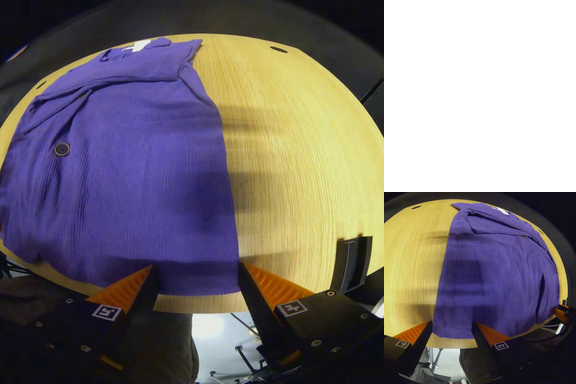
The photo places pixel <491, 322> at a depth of 15.8cm.
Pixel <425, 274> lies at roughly 13.6cm from the camera.
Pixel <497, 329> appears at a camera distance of 16.0cm.
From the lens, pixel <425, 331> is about 9.3cm away.
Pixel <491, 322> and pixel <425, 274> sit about 16.8cm from each other.
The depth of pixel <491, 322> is 15.8cm.
